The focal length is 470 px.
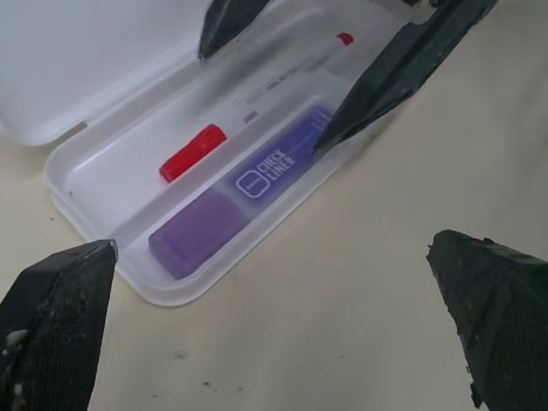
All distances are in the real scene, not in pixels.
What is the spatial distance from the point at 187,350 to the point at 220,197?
6.4 cm

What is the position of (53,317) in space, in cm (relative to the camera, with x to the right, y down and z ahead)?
(-3.3, 1.7, 6.7)

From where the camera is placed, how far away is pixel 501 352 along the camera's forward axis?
0.080m

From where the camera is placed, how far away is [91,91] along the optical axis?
20.8 cm

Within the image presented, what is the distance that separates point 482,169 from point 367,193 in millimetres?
59

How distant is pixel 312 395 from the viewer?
6.48 inches

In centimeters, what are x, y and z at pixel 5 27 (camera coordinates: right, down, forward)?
(-9.7, -6.4, 16.0)

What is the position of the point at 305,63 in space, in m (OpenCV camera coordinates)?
(0.016, -0.076, 0.251)

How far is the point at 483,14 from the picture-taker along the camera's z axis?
168 mm

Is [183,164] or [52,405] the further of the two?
[183,164]

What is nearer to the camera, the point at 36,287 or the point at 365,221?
the point at 36,287

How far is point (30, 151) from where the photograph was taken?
0.675 ft

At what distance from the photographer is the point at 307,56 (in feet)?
0.832

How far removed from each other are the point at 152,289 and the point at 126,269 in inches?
0.56

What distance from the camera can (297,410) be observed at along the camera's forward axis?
0.161m

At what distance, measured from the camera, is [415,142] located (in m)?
0.232

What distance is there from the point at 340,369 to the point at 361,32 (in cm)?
18.6

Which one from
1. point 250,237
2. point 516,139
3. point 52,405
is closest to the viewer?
point 52,405

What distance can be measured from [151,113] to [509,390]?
190 mm

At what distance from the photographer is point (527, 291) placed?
7.4 cm

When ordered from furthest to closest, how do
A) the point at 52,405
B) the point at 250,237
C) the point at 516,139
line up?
the point at 516,139, the point at 250,237, the point at 52,405

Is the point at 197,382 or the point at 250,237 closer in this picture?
the point at 197,382

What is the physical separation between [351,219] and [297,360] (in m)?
0.067
